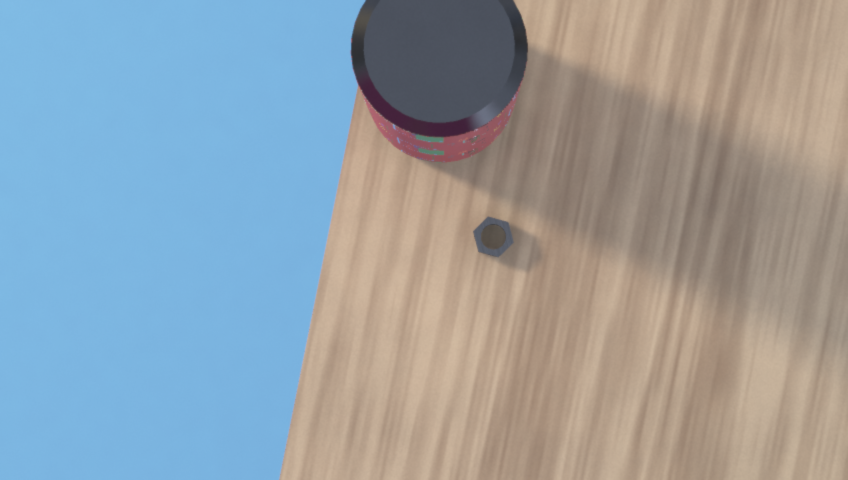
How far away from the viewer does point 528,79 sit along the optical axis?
2.743 ft

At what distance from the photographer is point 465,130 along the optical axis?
2.312ft

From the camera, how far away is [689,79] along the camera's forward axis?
835 millimetres

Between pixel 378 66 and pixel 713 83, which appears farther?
pixel 713 83

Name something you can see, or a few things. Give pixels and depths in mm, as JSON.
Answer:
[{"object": "nut", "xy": [507, 234], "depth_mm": 828}]

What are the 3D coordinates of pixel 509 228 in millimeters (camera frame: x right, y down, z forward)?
(30, -4, 828)

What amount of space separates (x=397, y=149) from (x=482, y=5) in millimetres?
141

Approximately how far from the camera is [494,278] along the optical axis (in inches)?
32.84

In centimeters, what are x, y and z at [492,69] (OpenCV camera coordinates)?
(2.0, -5.1, 70.2)

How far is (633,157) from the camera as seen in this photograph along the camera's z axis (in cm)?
83.5

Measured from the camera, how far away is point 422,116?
2.302 ft

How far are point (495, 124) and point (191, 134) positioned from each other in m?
0.83

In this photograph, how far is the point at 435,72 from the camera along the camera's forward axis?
0.70 meters

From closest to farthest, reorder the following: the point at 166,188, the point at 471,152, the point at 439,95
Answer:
1. the point at 439,95
2. the point at 471,152
3. the point at 166,188

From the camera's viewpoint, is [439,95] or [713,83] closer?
[439,95]

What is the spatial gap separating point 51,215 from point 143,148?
7.5 cm

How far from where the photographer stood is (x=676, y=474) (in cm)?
83.2
